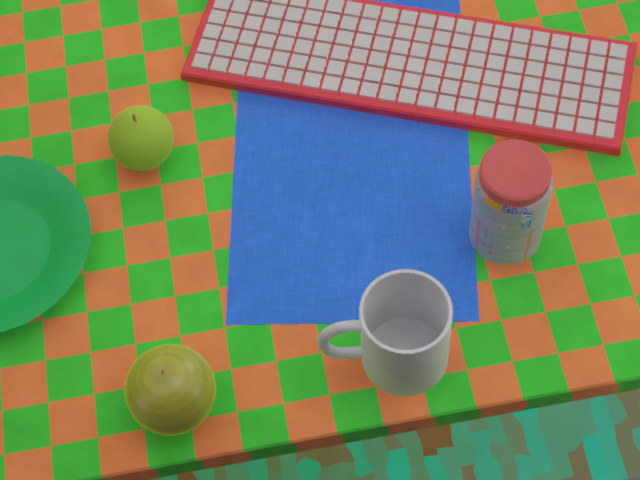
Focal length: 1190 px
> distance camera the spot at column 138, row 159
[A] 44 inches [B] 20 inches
[A]
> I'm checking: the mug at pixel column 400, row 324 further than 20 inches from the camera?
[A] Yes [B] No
[A]
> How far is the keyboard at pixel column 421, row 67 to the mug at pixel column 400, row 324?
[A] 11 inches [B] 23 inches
[A]
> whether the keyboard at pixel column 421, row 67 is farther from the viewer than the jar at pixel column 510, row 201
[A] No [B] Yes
[B]
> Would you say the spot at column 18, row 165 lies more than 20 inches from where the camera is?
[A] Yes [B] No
[A]
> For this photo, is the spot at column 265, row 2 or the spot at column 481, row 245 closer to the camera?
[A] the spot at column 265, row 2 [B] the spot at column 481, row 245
[B]
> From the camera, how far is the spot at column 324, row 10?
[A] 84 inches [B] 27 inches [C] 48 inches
[C]
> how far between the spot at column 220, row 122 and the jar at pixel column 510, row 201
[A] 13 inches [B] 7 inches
[A]
